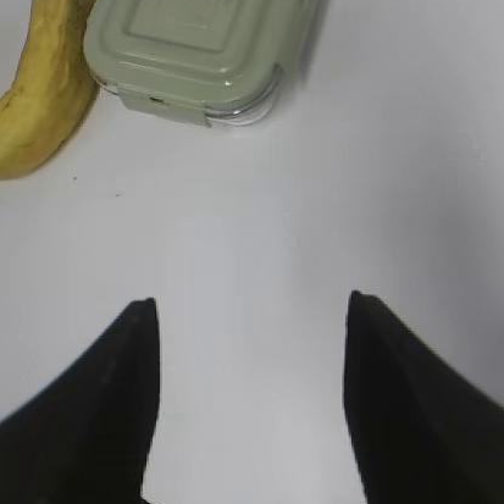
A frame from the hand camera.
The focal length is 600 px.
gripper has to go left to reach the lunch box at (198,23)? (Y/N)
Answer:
Y.
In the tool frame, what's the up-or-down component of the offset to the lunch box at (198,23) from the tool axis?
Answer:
37 mm up.
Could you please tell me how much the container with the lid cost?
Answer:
I can't tell what the container cost from this photo.
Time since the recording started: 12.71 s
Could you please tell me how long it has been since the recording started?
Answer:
It has been 12.71 s since the recording started.
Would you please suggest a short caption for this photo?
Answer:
Banana and lidded container on a white surface
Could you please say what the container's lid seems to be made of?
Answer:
Plastic
